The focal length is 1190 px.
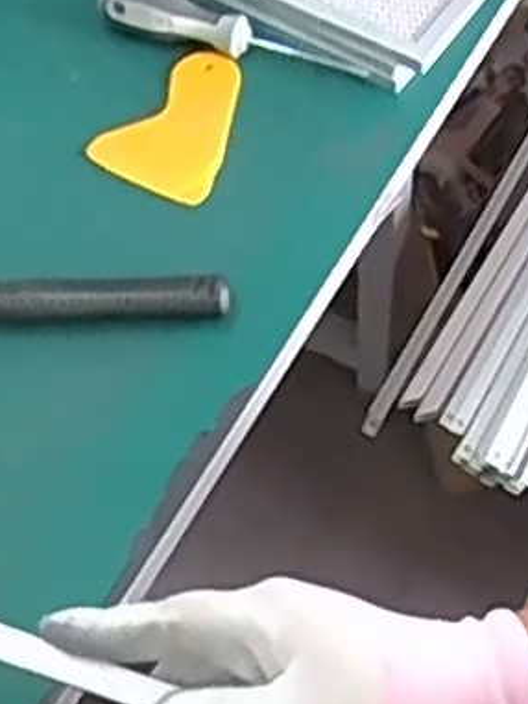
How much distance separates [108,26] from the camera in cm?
68.2

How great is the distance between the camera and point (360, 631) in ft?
1.384

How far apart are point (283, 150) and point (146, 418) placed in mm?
169

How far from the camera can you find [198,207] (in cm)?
61.2

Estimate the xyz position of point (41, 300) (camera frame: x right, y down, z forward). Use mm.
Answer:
(-103, -24, 561)

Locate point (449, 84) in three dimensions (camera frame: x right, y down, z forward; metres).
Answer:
(0.103, -0.149, 0.649)

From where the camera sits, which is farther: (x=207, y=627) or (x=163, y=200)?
(x=163, y=200)

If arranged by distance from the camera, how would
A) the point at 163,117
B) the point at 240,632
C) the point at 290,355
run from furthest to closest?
the point at 163,117, the point at 290,355, the point at 240,632

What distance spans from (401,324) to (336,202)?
0.639 meters

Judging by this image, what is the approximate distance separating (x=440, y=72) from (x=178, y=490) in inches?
10.99

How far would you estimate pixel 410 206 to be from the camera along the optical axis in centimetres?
115.7

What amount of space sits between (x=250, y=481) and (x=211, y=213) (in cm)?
77.3

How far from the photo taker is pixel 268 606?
0.428 m

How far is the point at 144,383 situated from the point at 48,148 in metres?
0.156

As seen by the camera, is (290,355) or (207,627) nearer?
(207,627)

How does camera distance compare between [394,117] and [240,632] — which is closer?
[240,632]

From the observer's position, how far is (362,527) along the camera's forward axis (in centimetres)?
134.8

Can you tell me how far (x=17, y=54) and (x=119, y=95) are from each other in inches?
2.69

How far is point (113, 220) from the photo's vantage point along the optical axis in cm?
60.8

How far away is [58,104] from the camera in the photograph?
654 millimetres

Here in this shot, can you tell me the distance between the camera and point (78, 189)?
24.46 inches

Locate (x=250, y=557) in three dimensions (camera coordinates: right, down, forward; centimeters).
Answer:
(-1.4, 22.7, 133.3)

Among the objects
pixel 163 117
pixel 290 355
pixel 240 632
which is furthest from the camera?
pixel 163 117
